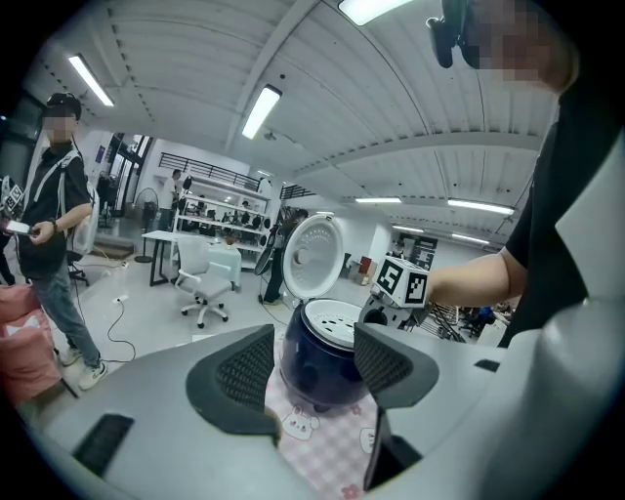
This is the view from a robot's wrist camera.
[request] Need the closer of point (335, 292) and point (246, 220) to the camera.
A. point (246, 220)
B. point (335, 292)
[reply] A
[request] farther from camera: point (373, 148) than point (358, 257)?
A. No
B. Yes
[reply] A
[request] What's the distance from my viewpoint to point (339, 152)?
A. 2.53 m
B. 1.26 m
[reply] A
